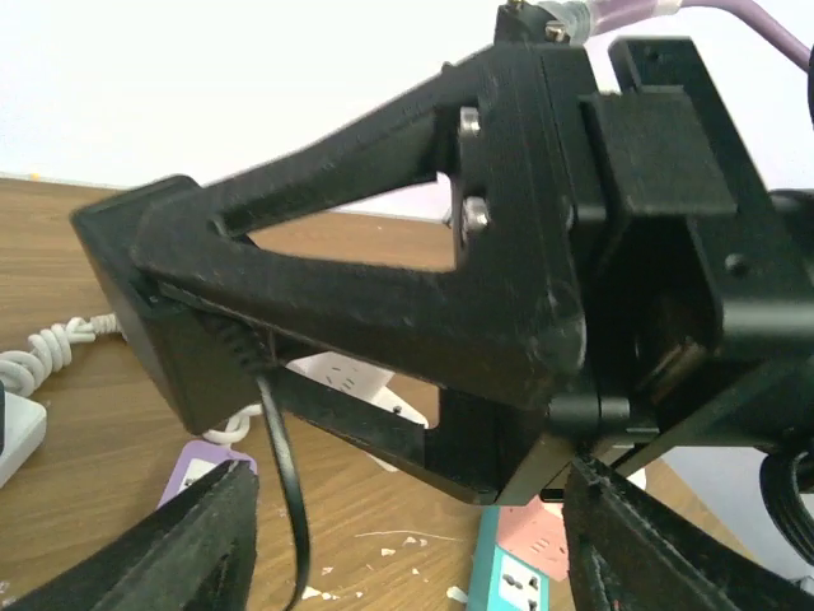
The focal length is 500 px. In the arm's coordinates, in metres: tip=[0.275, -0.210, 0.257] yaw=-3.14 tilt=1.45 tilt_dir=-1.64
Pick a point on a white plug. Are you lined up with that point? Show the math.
White plug: at (23, 435)
Where the gripper would land if it went straight down: (409, 489)
Offset right in the image ≈ -0.128 m
Offset up in the image ≈ 0.129 m
Image right, in the arm's axes = (cos(yaw), sin(yaw)) = (cos(-3.14), sin(-3.14)) = (-1.000, -0.002)
Image up, in the arm's axes = (-sin(yaw), cos(yaw)) = (0.002, -1.000)
Move = offset right × image right + offset up × image up = -0.128 × (-1.000, -0.002) + 0.129 × (0.002, -1.000) = (0.128, -0.129) m
Target = tip + move = (0.275, -0.210) + (0.128, -0.129) = (0.403, -0.339) m
Distance to move = √(0.128² + (-0.129)²) = 0.182 m
Lined up (within 0.02 m)? 0.182 ≥ 0.02, so no
